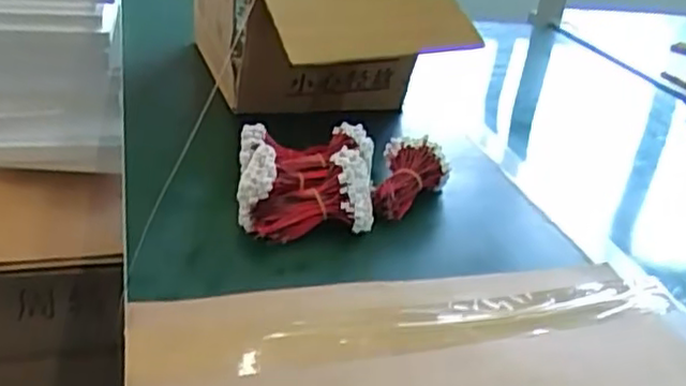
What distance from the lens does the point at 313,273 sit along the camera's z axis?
60.1 cm

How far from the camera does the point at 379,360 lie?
497mm

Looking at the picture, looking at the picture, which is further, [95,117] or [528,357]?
[95,117]

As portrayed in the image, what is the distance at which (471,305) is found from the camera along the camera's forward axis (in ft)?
1.852

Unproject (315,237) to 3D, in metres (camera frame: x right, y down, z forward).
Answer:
(-0.024, 0.039, 0.623)

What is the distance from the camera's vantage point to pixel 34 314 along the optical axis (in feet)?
3.685

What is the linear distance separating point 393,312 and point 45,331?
801mm

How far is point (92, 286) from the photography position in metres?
1.095

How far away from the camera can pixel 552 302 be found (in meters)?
0.572

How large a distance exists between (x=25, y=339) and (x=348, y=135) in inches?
29.51

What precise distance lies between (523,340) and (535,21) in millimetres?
1098

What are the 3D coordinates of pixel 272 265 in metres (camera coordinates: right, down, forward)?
(-0.058, 0.059, 0.589)

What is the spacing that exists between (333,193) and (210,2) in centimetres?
39.8

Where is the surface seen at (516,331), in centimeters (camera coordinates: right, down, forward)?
(13.0, 10.4, 53.9)

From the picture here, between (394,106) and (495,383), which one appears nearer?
(495,383)

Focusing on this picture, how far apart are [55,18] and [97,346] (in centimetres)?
51.4

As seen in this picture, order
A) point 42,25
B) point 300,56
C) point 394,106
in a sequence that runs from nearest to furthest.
point 300,56
point 394,106
point 42,25

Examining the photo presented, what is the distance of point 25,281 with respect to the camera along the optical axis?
43.02 inches

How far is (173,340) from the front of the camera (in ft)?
1.607

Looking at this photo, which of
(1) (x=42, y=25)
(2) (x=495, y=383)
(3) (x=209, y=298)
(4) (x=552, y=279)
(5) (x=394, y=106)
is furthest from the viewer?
(1) (x=42, y=25)

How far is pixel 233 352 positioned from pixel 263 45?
15.30 inches

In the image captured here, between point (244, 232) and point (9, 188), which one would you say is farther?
point (9, 188)

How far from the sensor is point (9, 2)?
1.030 m
